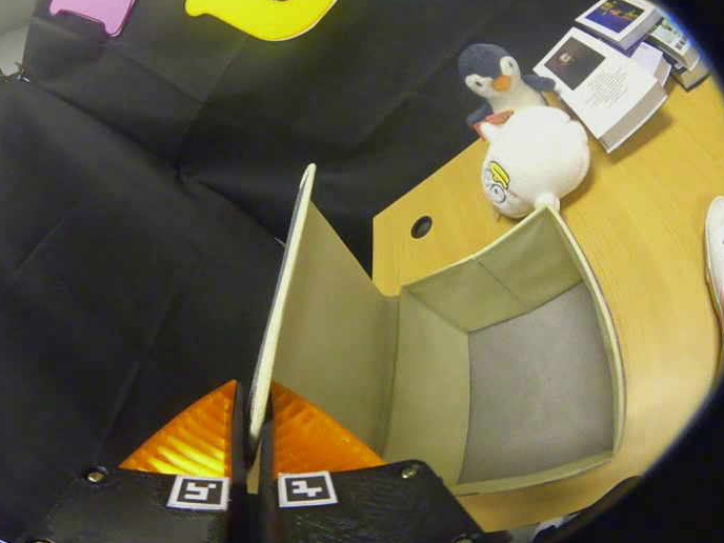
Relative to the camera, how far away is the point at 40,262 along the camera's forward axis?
1.594 ft

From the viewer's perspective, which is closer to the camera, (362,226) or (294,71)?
(294,71)

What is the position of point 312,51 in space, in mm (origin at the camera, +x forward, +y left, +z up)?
(599, 66, 540)

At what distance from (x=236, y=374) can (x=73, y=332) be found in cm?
40.6

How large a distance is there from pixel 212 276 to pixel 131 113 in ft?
1.927

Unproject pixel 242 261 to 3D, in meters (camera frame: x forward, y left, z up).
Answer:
(0.910, 0.327, 0.030)

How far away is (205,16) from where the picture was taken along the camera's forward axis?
0.502 m

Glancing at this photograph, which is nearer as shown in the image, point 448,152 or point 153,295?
point 153,295

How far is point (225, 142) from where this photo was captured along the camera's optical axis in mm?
799

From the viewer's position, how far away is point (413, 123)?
74.5 cm

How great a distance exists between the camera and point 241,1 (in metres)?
0.481

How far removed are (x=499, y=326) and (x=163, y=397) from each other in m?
0.666

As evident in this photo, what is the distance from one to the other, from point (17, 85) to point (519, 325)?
1409mm

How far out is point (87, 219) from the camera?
23.70 inches

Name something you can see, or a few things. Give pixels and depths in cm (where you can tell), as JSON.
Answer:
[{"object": "penguin plush", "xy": [499, 82], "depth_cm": 43.3}, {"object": "round white plush", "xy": [536, 161], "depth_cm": 41.5}, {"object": "wooden table", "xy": [651, 214]}, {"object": "beige storage box", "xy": [604, 329]}]

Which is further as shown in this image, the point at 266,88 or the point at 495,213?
the point at 266,88

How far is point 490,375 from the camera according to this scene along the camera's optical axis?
0.425 meters

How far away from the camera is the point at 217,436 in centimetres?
9.5
